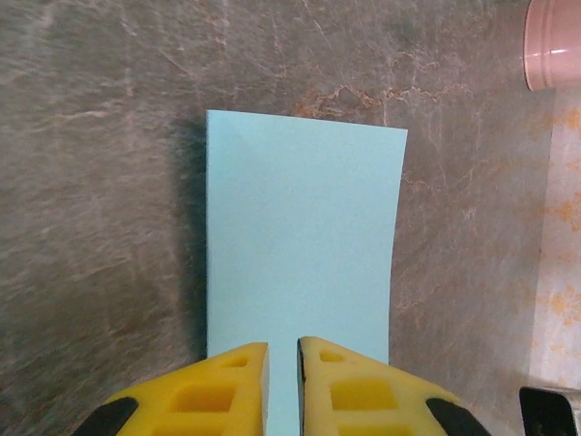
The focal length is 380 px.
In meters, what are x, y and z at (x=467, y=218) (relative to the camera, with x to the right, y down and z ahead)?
(0.132, 0.001, 0.286)

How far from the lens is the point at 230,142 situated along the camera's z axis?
0.10m

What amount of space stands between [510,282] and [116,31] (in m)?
0.46

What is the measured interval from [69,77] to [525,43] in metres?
0.44

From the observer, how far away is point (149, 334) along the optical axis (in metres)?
0.10

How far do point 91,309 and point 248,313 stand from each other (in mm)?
48

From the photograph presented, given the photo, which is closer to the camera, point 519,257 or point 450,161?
point 450,161

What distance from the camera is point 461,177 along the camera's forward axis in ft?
0.88

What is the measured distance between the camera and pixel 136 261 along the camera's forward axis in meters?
0.09

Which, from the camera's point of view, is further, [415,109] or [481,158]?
[481,158]

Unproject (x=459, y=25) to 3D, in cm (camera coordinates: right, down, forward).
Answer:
(10.8, -12.3, 24.4)

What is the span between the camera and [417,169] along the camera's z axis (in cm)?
21.1

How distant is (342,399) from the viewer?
6.9 centimetres

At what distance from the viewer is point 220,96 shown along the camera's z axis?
0.11 m

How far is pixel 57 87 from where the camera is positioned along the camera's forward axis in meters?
0.08

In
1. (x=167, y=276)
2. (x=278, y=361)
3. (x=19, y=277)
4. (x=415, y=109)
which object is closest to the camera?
(x=19, y=277)

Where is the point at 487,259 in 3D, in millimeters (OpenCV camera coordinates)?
(175, 37, 340)

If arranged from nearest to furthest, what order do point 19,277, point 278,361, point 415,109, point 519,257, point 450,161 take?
point 19,277 < point 278,361 < point 415,109 < point 450,161 < point 519,257

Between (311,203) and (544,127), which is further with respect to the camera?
(544,127)

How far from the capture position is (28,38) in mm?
71

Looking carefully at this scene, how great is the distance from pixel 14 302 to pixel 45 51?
50mm

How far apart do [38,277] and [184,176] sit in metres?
0.04

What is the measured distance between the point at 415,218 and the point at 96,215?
0.17m
